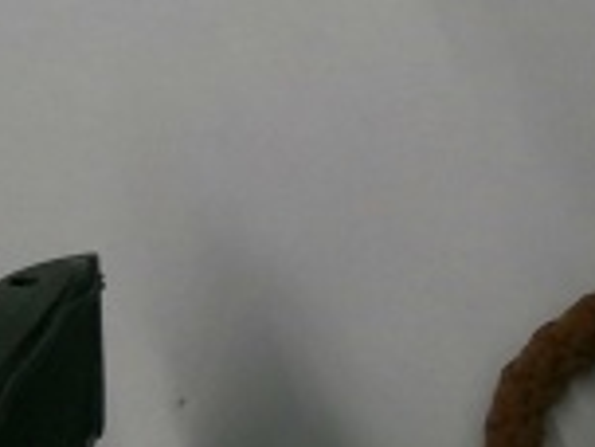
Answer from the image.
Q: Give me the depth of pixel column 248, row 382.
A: I'd estimate 0.12 m.
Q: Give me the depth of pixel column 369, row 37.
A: I'd estimate 0.13 m.
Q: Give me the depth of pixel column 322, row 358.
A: I'd estimate 0.12 m.
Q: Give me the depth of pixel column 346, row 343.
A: I'd estimate 0.12 m.
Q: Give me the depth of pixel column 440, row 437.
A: I'd estimate 0.12 m.
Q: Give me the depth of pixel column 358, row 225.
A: I'd estimate 0.13 m.
